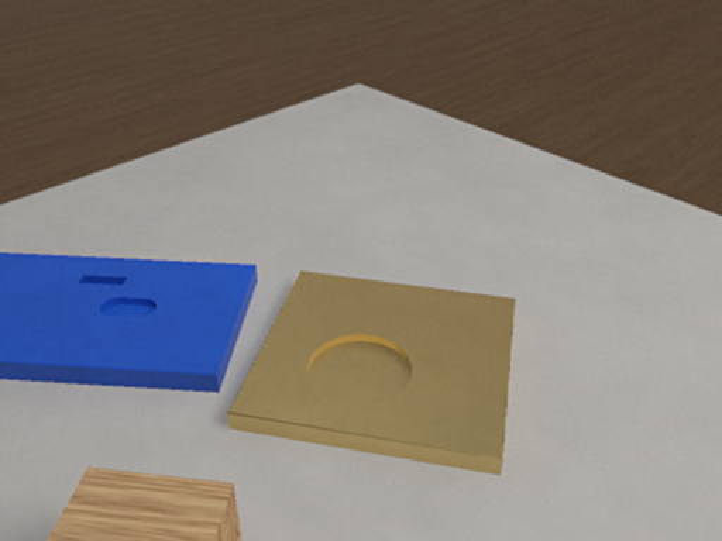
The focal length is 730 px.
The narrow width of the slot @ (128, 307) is 15 mm.
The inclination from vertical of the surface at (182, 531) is 90°.
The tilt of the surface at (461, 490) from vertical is 90°.
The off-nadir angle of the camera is 56°.
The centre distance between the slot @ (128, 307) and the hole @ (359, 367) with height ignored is 120 mm.
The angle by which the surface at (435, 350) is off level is 0°.
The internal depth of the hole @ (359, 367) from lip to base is 4 mm.
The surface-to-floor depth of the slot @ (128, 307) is 4 mm.
